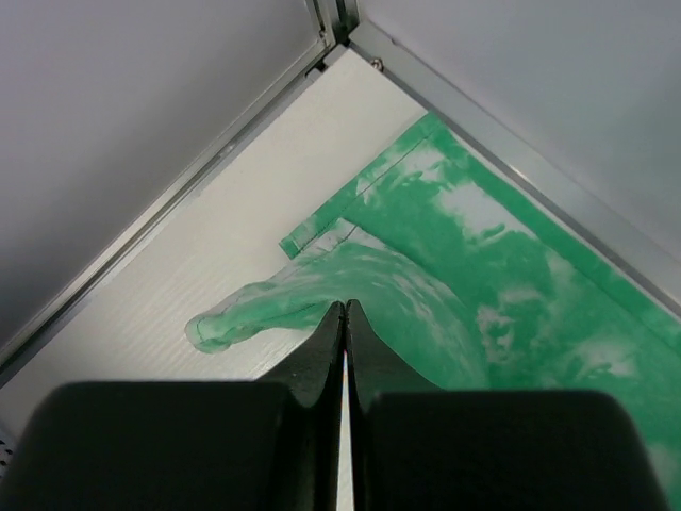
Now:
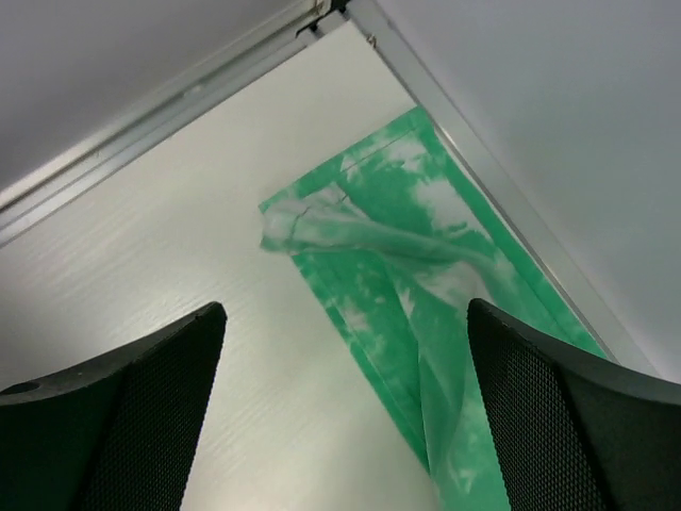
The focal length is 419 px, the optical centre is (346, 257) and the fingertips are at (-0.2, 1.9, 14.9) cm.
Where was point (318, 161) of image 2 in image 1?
[334, 189]
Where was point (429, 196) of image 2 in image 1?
[455, 203]
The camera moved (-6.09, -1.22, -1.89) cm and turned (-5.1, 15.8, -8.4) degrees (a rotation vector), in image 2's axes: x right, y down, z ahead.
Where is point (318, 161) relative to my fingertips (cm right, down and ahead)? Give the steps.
Match in image 1: (334, 189)
Lens distortion: small
With the camera's turn undone = (334, 189) rotated by (5.1, -15.8, 8.4) degrees = (227, 136)
Parallax in x = 227 − 318 = -91 px
Pixels from centre = 227 − 346 = -119 px
Depth = (focal length × move right − pixels from centre × move ahead) / parallax = (419 × (-6.09) − (-119) × (-1.89)) / (-91) = (-2551.71 − 224.91) / (-91) = -2776.62 / (-91) = 30.5 cm
Right of the camera = (x − centre x) × depth / focal length = (318 − 346) × 30.5 / 419 = -2.0 cm
Down from the camera = (y − centre y) × depth / focal length = (161 − 257) × 30.5 / 419 = -7.0 cm
Offset = (right, down, depth) − fingertips = (-2.0, -7.0, 30.5) − (-0.2, 1.9, 14.9) = (-1.8, -8.9, 15.6) cm
Between the fingers? no
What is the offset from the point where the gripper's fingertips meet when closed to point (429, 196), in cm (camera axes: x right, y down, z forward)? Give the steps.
Match in image 1: (455, 203)
Lens distortion: small
With the camera's turn undone = (455, 203) rotated by (5.1, -15.8, 8.4) degrees = (347, 175)
Parallax in x = 347 − 429 = -82 px
Pixels from centre = 347 − 346 = 1 px
Depth = (focal length × move right − pixels from centre × move ahead) / parallax = (419 × (-6.09) − 1 × (-1.89)) / (-82) = (-2551.71 − (-1.89)) / (-82) = -2549.82 / (-82) = 31.1 cm
Right of the camera = (x − centre x) × depth / focal length = (429 − 346) × 31.1 / 419 = 6.2 cm
Down from the camera = (y − centre y) × depth / focal length = (196 − 257) × 31.1 / 419 = -4.5 cm
Offset = (right, down, depth) − fingertips = (6.2, -4.5, 31.1) − (-0.2, 1.9, 14.9) = (6.4, -6.4, 16.2) cm
Between the fingers? no
